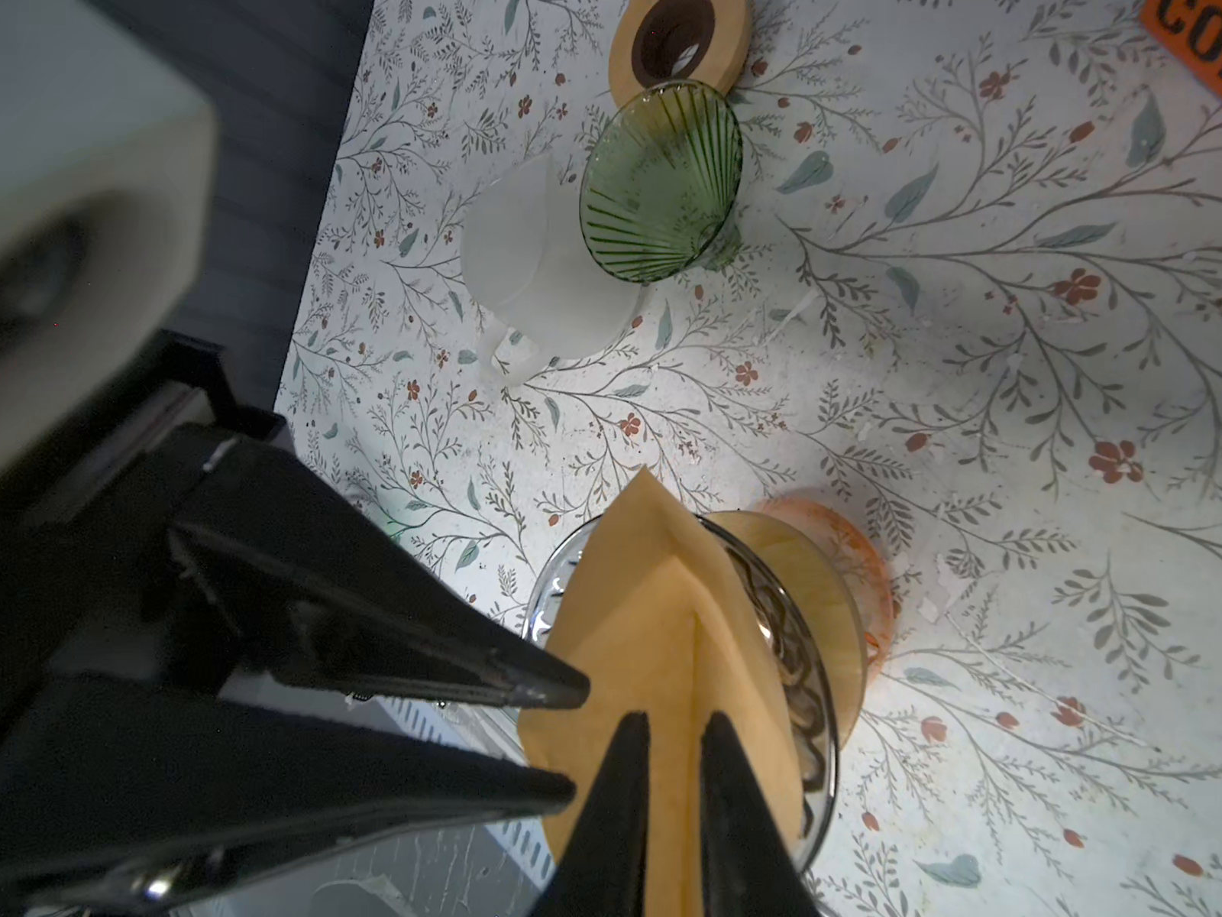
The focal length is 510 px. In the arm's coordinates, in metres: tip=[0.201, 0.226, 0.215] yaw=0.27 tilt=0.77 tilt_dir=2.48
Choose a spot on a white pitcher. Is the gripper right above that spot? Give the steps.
White pitcher: at (540, 270)
Spot straight below the gripper: (861, 597)
Error right in the picture ≈ -0.152 m
Error up in the picture ≈ 0.167 m
Picture right, in the arm's axes = (cos(yaw), sin(yaw)) = (cos(0.27), sin(0.27)) = (0.964, 0.267)
Picture up, in the arm's axes = (-sin(yaw), cos(yaw)) = (-0.267, 0.964)
Move = error right × picture right + error up × picture up = -0.152 × (0.964, 0.267) + 0.167 × (-0.267, 0.964) = (-0.191, 0.120) m
Target = tip + move = (0.201, 0.226) + (-0.191, 0.120) = (0.010, 0.346) m
Length of the move = √((-0.191)² + 0.120²) = 0.226 m
Lined up (within 0.02 m)? 0.226 ≥ 0.02, so no
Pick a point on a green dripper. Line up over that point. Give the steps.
Green dripper: at (661, 183)
Spot straight below the gripper: (861, 597)
Error right in the picture ≈ -0.097 m
Error up in the picture ≈ 0.221 m
Picture right, in the arm's axes = (cos(yaw), sin(yaw)) = (cos(0.27), sin(0.27)) = (0.964, 0.267)
Picture up, in the arm's axes = (-sin(yaw), cos(yaw)) = (-0.267, 0.964)
Move = error right × picture right + error up × picture up = -0.097 × (0.964, 0.267) + 0.221 × (-0.267, 0.964) = (-0.153, 0.187) m
Target = tip + move = (0.201, 0.226) + (-0.153, 0.187) = (0.048, 0.413) m
Length of the move = √((-0.153)² + 0.187²) = 0.242 m
Lined up already (within 0.02 m)? 0.242 ≥ 0.02, so no
